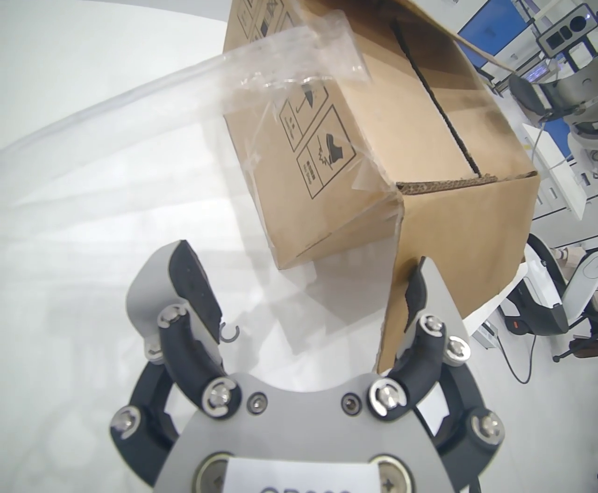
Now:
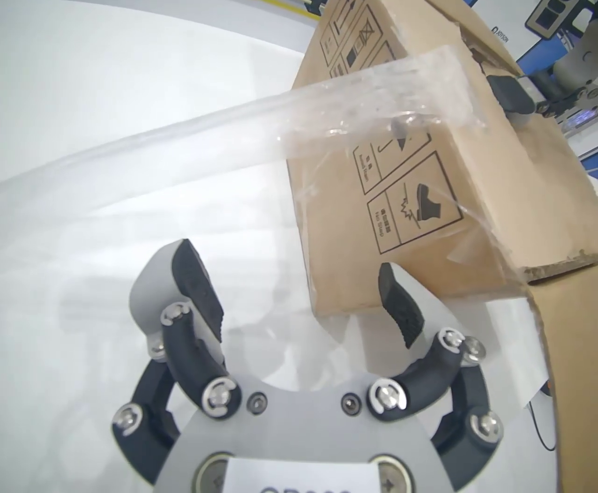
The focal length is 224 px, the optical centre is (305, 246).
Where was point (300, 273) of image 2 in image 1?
[259, 235]
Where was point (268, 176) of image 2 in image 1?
[217, 151]
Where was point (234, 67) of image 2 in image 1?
[166, 48]
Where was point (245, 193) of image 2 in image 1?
[196, 170]
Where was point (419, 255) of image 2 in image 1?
[335, 191]
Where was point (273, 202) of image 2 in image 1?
[225, 175]
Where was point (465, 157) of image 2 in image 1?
[351, 106]
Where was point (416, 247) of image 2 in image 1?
[332, 185]
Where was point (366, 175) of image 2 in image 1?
[292, 134]
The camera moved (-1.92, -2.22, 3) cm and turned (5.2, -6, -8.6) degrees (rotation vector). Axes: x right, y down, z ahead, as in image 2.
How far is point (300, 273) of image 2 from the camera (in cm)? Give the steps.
Match in image 1: (259, 235)
Lens distortion: small
With the camera's turn undone = (259, 235) rotated by (-5.2, 6, 8.6) degrees = (284, 250)
Disparity in y = 250 - 273 = -23 px
Pixels from centre = 250 - 246 = 4 px
Depth = (focal length * move down - pixels from centre * move ahead) / disparity = (224 * (-2.22) - 4 * 3) / (-23) = (-497.28 - 12) / (-23) = -509.28 / (-23) = 22.1 cm
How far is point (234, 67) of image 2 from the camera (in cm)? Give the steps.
Match in image 1: (166, 48)
Lens distortion: too large to triangulate
Depth by eye ≈ 27.8 cm
